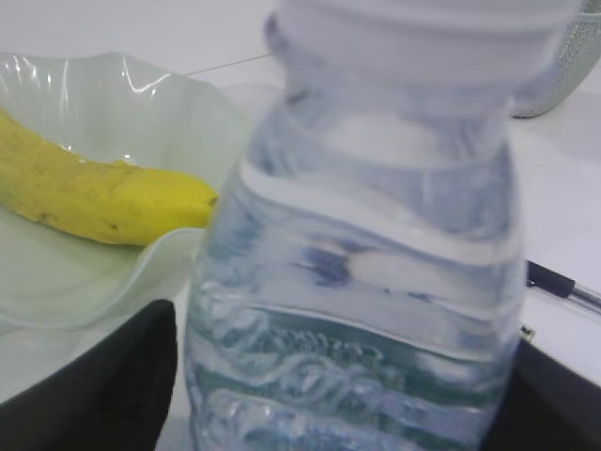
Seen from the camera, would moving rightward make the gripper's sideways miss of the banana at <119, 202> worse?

yes

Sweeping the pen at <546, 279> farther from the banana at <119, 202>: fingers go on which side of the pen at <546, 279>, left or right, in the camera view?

left

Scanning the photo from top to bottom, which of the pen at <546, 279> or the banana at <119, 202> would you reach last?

the pen

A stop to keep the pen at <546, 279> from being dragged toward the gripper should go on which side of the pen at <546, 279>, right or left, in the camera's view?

left

